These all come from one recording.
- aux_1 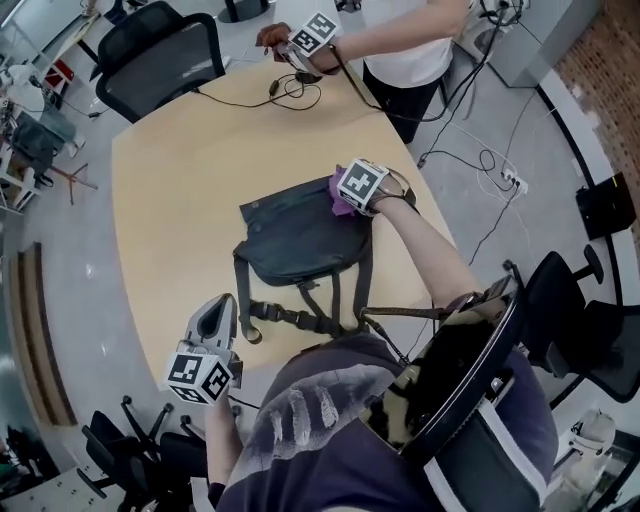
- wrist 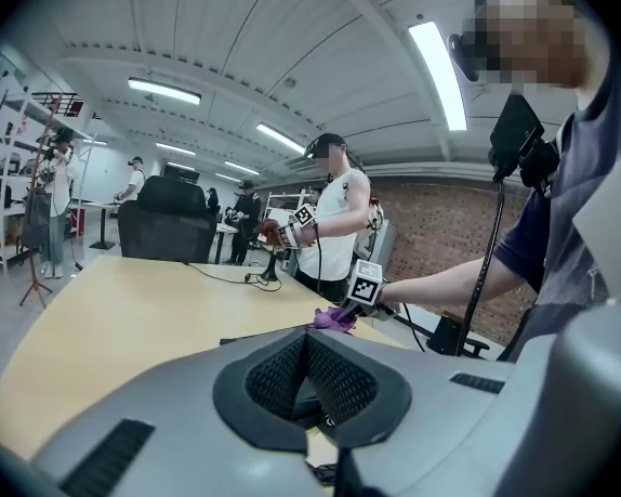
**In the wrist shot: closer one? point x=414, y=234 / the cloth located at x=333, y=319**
the cloth located at x=333, y=319

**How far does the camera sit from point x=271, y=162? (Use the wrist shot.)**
4.50 m

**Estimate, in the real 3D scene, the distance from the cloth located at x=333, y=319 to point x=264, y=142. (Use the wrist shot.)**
4.43 m

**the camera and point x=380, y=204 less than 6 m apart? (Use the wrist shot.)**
yes

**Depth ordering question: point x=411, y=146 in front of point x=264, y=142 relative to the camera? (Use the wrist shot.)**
yes

